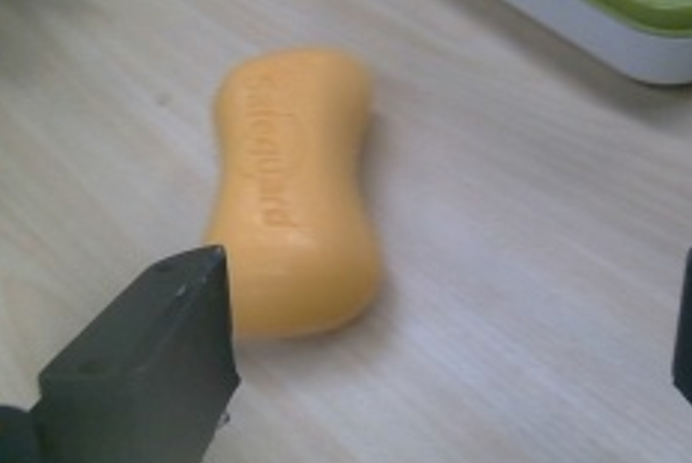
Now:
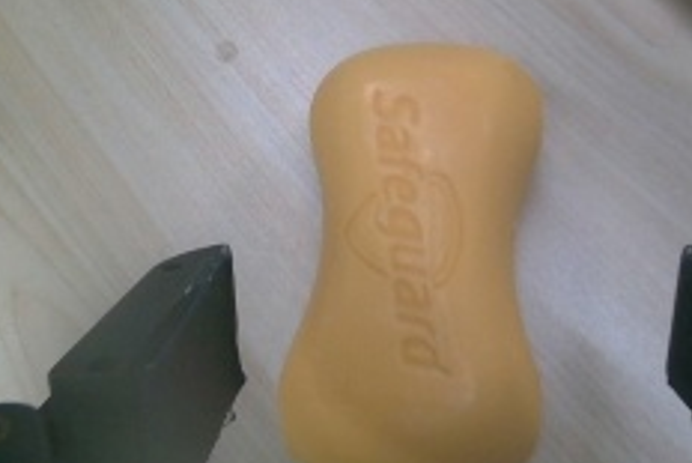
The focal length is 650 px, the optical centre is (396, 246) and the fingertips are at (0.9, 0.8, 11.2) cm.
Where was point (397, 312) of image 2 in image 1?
[261, 197]
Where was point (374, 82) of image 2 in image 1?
[246, 72]
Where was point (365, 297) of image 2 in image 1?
[239, 193]
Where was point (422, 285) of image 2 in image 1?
[277, 179]
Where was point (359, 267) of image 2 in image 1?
[236, 177]
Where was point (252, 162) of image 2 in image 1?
[181, 164]
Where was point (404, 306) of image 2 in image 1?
[265, 193]
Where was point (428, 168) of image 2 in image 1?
[280, 112]
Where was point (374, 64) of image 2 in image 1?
[247, 66]
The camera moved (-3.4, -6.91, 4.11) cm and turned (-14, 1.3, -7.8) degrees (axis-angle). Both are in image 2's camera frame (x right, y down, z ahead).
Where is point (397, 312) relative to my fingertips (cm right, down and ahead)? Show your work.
Same point in image 1: (261, 197)
Lens distortion: small
Without the rotation = (261, 197) rotated by (14, -1.3, 7.8) degrees = (257, 10)
Shift in y = 10 - 312 = -302 px
Pixels from centre = 10 - 246 = -236 px
Depth = (focal length · move down - pixels from centre · move ahead) / shift = (650 · (-6.91) - (-236) · 4.11) / (-302) = (-4491.5 - (-969.96)) / (-302) = -3521.54 / (-302) = 11.7 cm
Right of the camera = (x - centre x) · depth / focal length = (397 - 396) · 11.7 / 650 = 0.0 cm
Down from the camera = (y - centre y) · depth / focal length = (312 - 246) · 11.7 / 650 = 1.2 cm
Offset = (right, down, depth) - fingertips = (0.0, 1.2, 11.7) - (0.9, 0.8, 11.2) = (-0.9, 0.4, 0.5) cm
Between the fingers? yes
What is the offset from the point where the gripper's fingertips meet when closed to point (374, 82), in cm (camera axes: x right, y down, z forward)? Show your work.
Same point in image 1: (246, 72)
Lens distortion: small
Without the rotation = (246, 72) rotated by (14, -1.3, 7.8) degrees = (253, -138)
Shift in y = -138 - 82 = -220 px
Pixels from centre = -138 - 246 = -384 px
Depth = (focal length · move down - pixels from centre · move ahead) / shift = (650 · (-6.91) - (-384) · 4.11) / (-220) = (-4491.5 - (-1578.24)) / (-220) = -2913.26 / (-220) = 13.2 cm
Right of the camera = (x - centre x) · depth / focal length = (374 - 396) · 13.2 / 650 = -0.4 cm
Down from the camera = (y - centre y) · depth / focal length = (82 - 246) · 13.2 / 650 = -3.3 cm
Offset = (right, down, depth) - fingertips = (-0.4, -3.3, 13.2) - (0.9, 0.8, 11.2) = (-1.3, -4.1, 2.0) cm
Between the fingers? no
